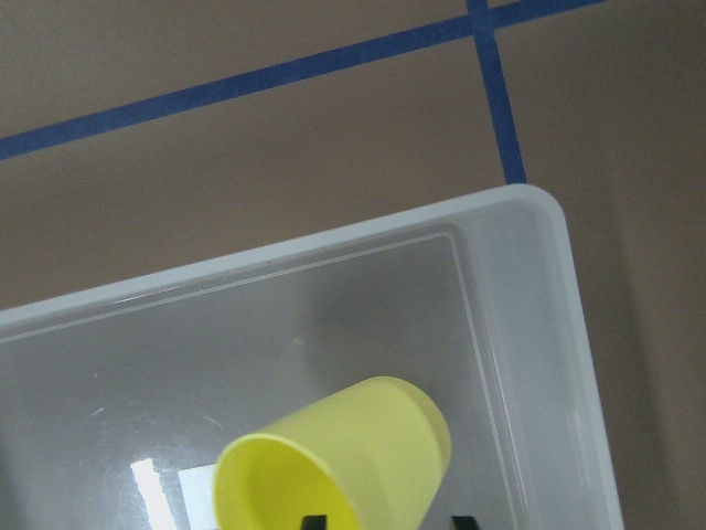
Prompt: Can you tell if the surface at (333,220) is more than 140 millimetres away from the camera? Answer yes or no.
Response: Yes

Prompt: depth of the surface at (25,468)
Response: 263 millimetres

Prompt: Give me the range from the camera to the surface at (638,301).
Response: 255 millimetres

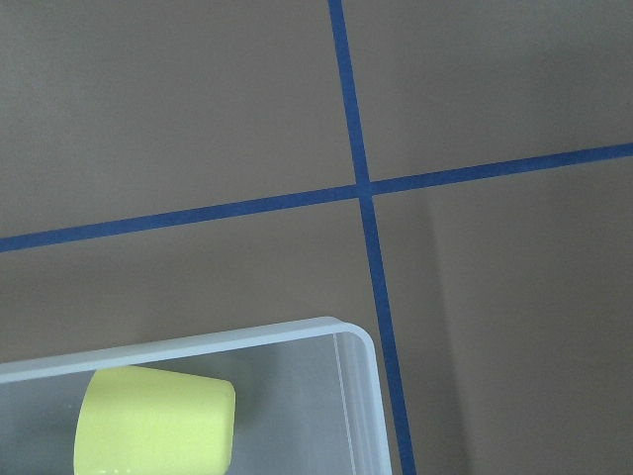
Prompt: Can you tell if the surface at (316,305) is more than 200 millimetres away from the camera? Answer yes or no.
Response: Yes

Prompt: depth of the surface at (198,98)
Response: 336 millimetres

Prompt: Give me the range from the camera to the surface at (193,274).
Response: 332 millimetres

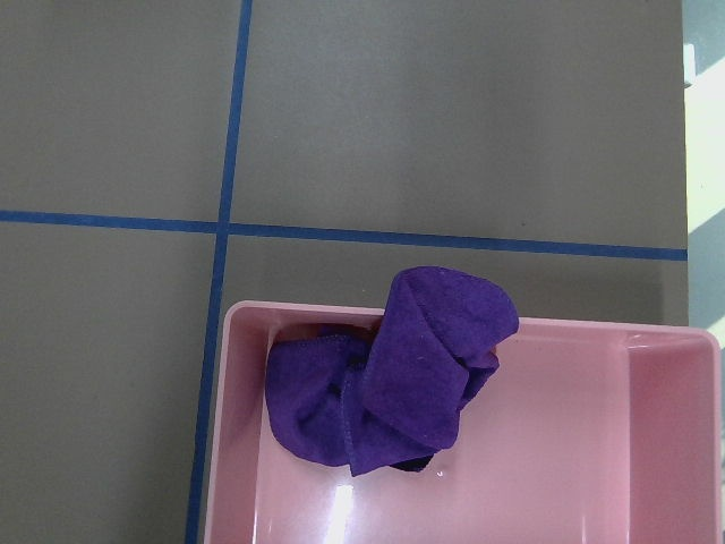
Prompt: Can you tell if the surface at (64,339) is more than 200 millimetres away from the camera? Answer yes or no.
Response: Yes

Prompt: depth of the surface at (320,345)
Response: 412 millimetres

Prompt: Give me the range from the camera to the surface at (683,320).
Response: 443 millimetres

